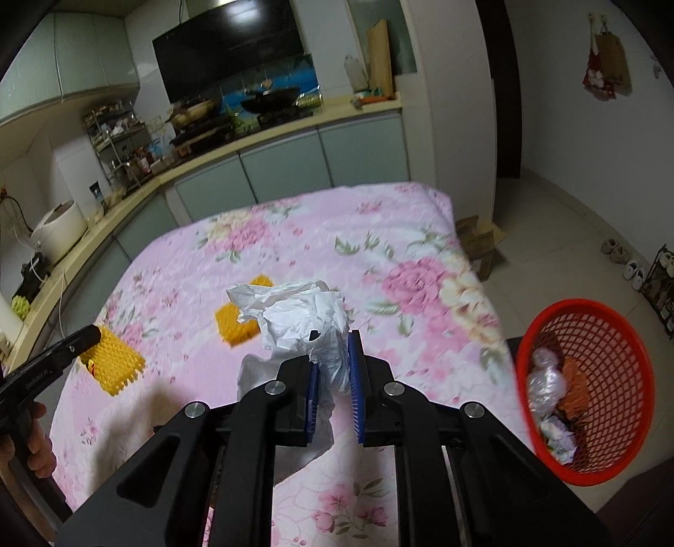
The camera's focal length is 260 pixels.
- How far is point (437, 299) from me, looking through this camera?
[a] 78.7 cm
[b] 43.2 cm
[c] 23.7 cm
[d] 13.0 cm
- [c]
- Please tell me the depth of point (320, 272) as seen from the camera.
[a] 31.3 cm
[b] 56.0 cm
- [a]
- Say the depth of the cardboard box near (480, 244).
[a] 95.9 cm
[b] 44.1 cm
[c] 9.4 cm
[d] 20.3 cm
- [a]
